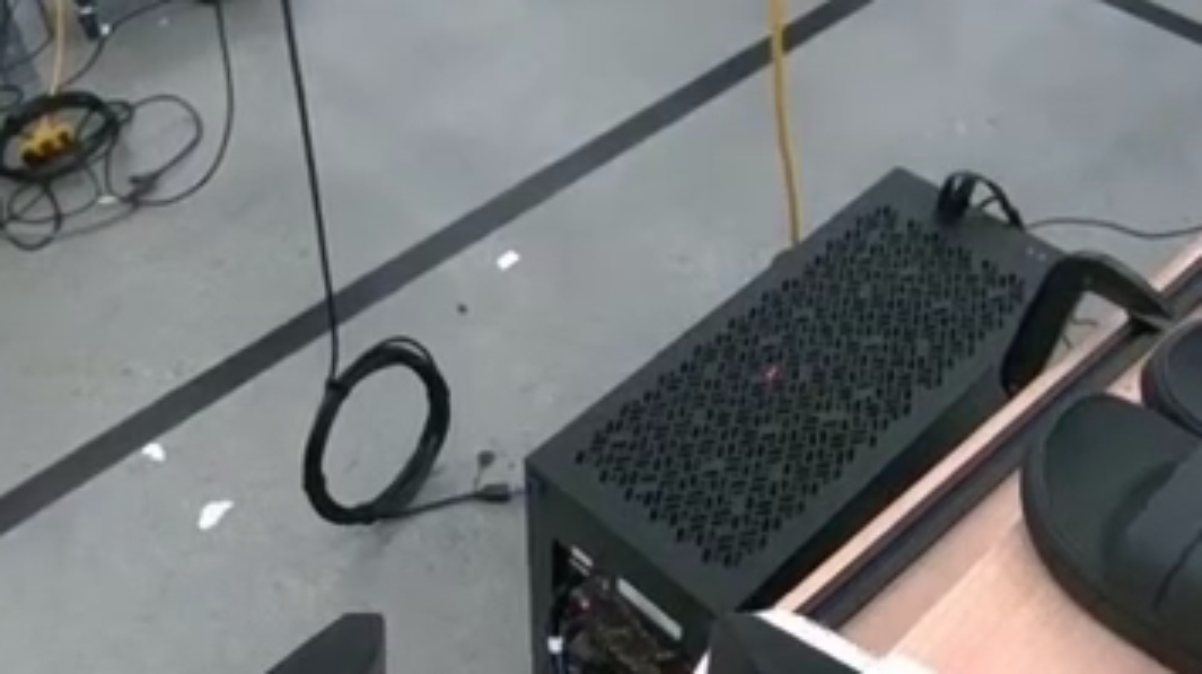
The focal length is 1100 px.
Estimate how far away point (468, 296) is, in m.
1.980
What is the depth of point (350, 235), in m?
2.102
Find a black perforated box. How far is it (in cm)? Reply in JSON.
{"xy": [739, 455], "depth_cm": 100.7}
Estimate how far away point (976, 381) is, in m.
1.034
